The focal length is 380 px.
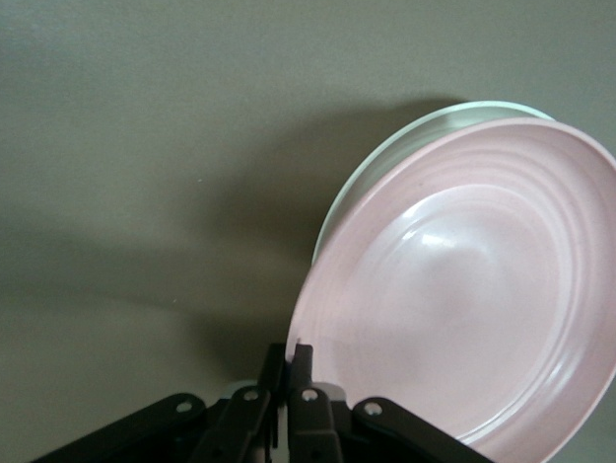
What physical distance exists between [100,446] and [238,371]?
0.142 metres

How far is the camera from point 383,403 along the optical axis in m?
0.111

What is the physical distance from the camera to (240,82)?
0.186 meters

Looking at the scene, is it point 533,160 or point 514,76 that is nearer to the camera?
point 533,160

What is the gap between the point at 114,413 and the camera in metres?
0.219

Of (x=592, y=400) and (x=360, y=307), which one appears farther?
(x=592, y=400)

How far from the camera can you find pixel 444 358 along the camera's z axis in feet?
0.671

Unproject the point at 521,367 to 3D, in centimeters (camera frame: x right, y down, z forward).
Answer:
(12.3, 7.8, 21.5)

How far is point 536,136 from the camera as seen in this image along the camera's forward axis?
0.507ft

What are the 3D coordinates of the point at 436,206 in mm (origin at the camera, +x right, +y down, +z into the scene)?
(59, -11, 176)

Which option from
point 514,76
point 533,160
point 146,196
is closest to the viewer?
point 533,160

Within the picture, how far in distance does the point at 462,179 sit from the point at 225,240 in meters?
0.123

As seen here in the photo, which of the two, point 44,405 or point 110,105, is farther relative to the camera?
point 44,405

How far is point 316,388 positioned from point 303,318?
36 millimetres

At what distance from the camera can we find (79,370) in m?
0.207

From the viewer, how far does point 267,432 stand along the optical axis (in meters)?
0.117

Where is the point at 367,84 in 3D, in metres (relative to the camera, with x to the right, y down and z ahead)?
(0.031, -0.077, 0.201)

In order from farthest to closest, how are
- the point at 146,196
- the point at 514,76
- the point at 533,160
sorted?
1. the point at 514,76
2. the point at 146,196
3. the point at 533,160

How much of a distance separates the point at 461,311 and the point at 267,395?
125 millimetres

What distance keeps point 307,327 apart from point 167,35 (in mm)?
144

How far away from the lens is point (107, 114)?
0.576 feet

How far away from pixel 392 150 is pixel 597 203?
0.335ft

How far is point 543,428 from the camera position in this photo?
0.211 meters
